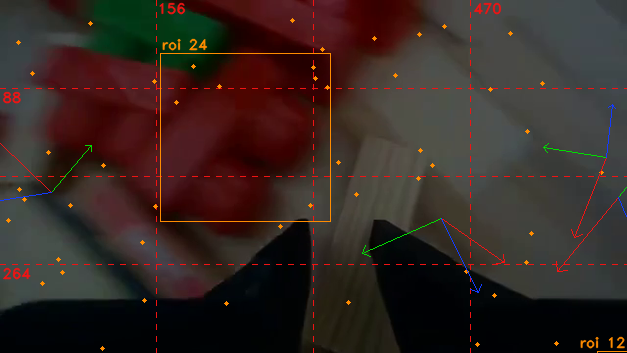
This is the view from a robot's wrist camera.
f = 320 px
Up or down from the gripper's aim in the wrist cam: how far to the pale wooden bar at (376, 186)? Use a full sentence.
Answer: In tool coordinates, the vertical delta from the gripper's pointing axis to the pale wooden bar at (376, 186) is 1.6 centimetres up.
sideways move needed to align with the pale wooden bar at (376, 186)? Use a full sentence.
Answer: The side-to-side move that centers the gripper on the pale wooden bar at (376, 186) is 1.0 centimetres to the right.
